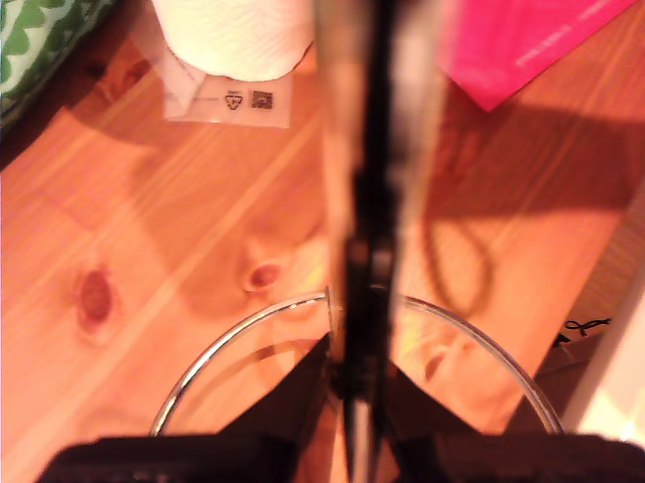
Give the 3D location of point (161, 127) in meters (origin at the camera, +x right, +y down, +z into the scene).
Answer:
(-0.096, -0.069, 0.262)

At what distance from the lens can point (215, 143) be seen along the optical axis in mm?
261

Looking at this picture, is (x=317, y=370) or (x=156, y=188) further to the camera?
(x=156, y=188)

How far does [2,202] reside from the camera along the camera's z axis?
24.2 centimetres

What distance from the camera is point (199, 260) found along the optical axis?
24.0 centimetres

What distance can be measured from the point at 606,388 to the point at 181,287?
0.725 feet

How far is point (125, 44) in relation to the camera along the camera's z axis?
0.277 m

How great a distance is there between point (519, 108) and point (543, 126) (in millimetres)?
18

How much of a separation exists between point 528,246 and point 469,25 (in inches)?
5.90

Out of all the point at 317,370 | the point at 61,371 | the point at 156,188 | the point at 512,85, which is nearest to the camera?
the point at 317,370

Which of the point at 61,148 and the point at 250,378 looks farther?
the point at 61,148

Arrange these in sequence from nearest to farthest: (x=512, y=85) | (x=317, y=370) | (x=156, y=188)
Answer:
1. (x=317, y=370)
2. (x=156, y=188)
3. (x=512, y=85)

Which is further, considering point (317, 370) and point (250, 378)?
point (250, 378)

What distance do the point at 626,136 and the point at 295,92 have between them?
203 mm

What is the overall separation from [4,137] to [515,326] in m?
0.283

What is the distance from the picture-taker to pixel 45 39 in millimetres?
229

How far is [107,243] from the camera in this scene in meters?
0.239

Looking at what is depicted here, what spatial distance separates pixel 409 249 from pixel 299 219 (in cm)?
6.2

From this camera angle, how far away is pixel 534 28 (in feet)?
0.978

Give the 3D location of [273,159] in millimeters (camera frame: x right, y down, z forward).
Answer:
(-32, -50, 260)

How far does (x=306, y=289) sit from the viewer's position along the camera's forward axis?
0.238 m

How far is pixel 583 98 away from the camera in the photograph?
28.5cm

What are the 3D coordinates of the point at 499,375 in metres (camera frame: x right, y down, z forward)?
(0.086, 0.065, 0.231)
